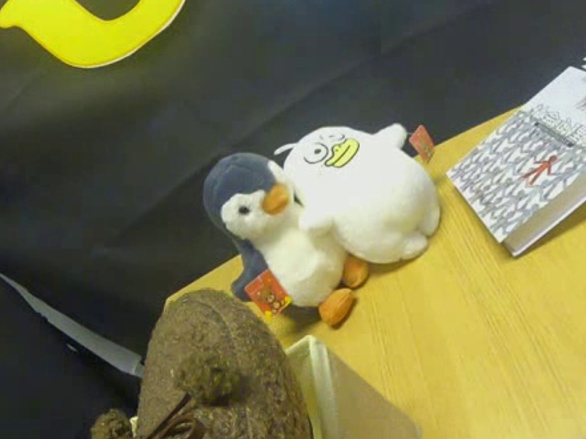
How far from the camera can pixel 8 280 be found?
2.975 feet

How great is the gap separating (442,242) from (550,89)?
287 mm

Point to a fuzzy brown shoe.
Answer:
(208,421)

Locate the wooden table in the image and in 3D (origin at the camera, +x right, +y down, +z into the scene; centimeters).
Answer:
(582, 355), at (25.4, 11.8, 30.2)

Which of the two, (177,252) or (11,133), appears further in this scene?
(177,252)

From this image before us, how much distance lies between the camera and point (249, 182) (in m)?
0.469

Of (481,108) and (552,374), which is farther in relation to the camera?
(481,108)

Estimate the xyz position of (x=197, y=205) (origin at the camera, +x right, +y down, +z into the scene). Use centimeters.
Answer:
(-18.9, -3.7, 86.5)

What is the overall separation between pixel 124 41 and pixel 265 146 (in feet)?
1.151

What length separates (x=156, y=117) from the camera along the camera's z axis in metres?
0.764

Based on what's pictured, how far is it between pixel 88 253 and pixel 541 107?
0.905 metres

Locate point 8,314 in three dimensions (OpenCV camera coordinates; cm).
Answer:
(-64.8, 20.8, 82.3)

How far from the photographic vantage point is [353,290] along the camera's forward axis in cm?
54.0

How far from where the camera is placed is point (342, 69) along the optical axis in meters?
0.730

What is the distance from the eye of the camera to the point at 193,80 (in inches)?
28.83

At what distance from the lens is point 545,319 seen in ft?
1.154

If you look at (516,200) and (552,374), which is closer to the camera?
(552,374)

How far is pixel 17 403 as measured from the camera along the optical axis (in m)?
0.711

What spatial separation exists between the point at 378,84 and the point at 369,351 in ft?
1.766
